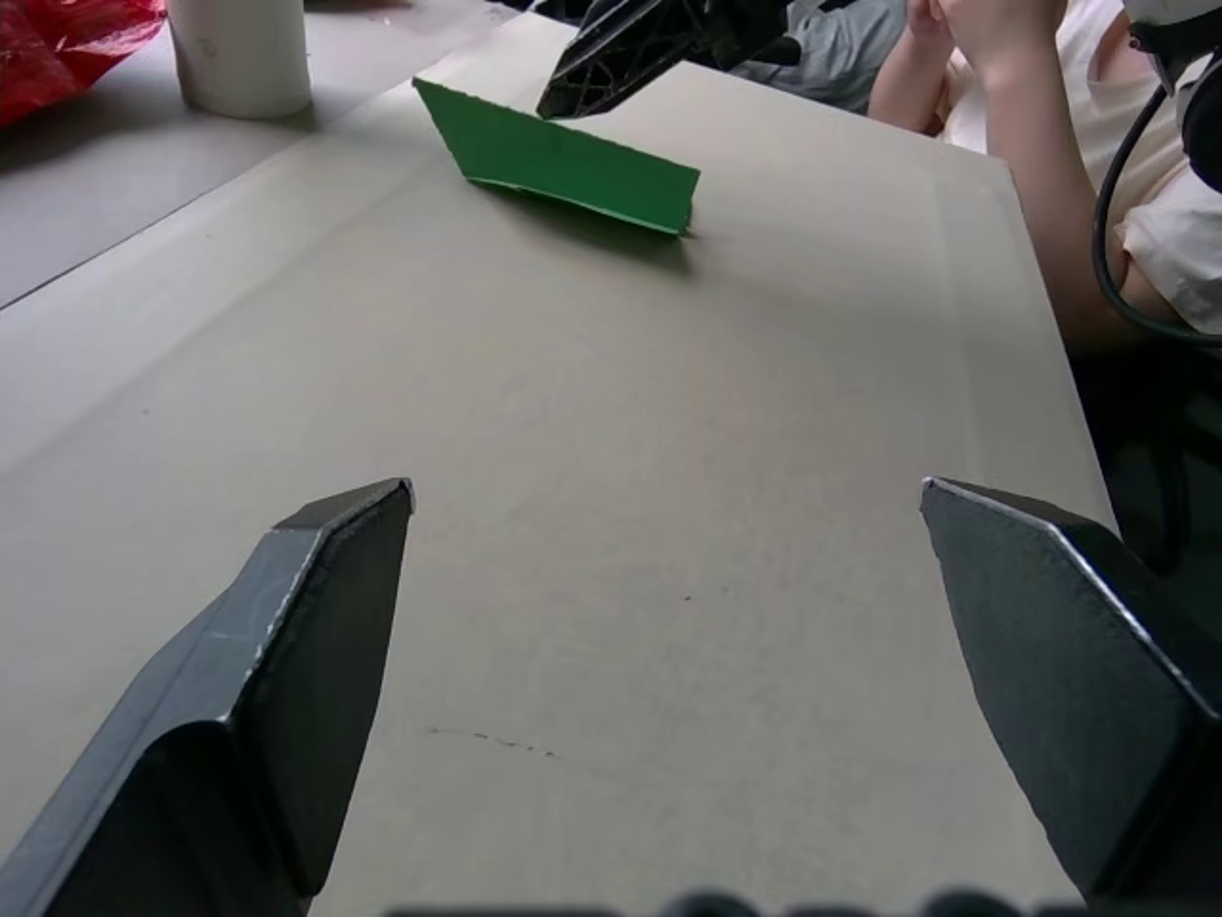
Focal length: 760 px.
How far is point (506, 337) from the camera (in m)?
0.292
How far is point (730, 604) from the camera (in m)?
0.221
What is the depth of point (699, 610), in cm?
21.8
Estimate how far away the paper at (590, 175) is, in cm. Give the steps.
Physical span ~ 12.7 cm
Endpoints: (438, 127), (691, 208)
Apparent span = sqrt((691 - 438)**2 + (208 - 127)**2) = 266 px
Distance = focal length * physical span / apparent span = 760 * 12.7 / 266 = 36.3 cm
